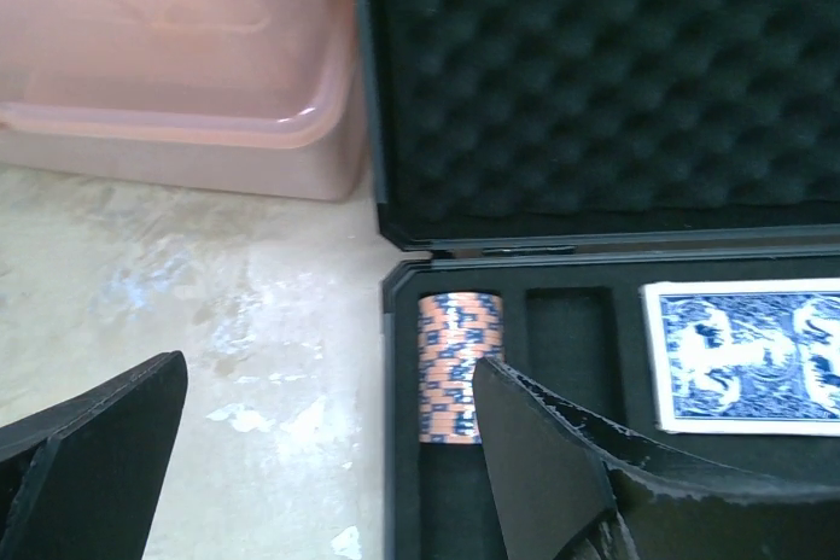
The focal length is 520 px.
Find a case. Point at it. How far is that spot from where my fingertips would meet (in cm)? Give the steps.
Where the fingertips would meet: pixel (327, 367), depth ≈ 14.8 cm
Case: pixel (616, 126), depth ≈ 23.4 cm
Forward = object depth - fingertip depth = 23.4 - 14.8 = 8.6 cm
Right of the fingertips ≈ 12.6 cm
Down from the fingertips ≈ -9.5 cm
Total distance = sqrt(forward^2 + right^2 + down^2) = sqrt(8.6^2 + 12.6^2 + (-9.5)^2) = 18.0 cm
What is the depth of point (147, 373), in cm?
12.2
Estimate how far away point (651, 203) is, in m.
0.247
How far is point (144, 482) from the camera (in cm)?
11.8
